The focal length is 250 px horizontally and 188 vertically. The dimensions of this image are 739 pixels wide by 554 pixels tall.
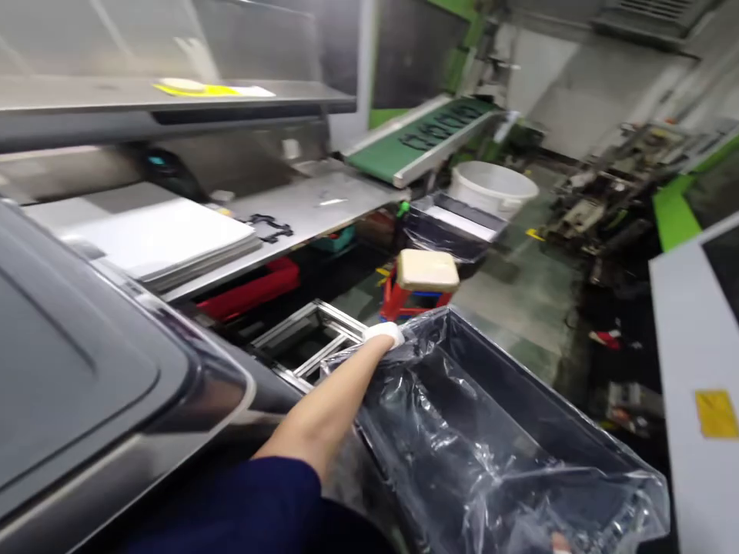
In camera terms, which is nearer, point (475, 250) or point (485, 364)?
point (485, 364)

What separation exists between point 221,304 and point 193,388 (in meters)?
1.125

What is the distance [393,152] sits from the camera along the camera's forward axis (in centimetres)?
132.0

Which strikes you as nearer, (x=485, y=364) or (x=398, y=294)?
(x=485, y=364)

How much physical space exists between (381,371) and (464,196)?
146.3 centimetres

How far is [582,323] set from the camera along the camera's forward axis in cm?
169.1

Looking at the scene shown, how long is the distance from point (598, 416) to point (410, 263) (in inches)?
50.66

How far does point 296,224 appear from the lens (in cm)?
105.1

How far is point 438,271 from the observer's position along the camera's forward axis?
1.239 meters

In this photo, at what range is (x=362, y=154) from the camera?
52.82 inches

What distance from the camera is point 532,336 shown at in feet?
5.234

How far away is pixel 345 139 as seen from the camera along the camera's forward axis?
145.6 cm

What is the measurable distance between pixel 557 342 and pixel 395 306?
141.2cm

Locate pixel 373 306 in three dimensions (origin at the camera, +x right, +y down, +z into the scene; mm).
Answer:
(48, 265, 1715)

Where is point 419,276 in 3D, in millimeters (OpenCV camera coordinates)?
(262, -1, 1242)

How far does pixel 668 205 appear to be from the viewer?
4.095 ft

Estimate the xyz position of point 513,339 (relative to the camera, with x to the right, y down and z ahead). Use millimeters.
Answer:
(919, 534, 1444)

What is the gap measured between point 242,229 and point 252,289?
0.525 m

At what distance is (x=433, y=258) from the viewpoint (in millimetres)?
1276

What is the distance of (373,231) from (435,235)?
48.1 centimetres
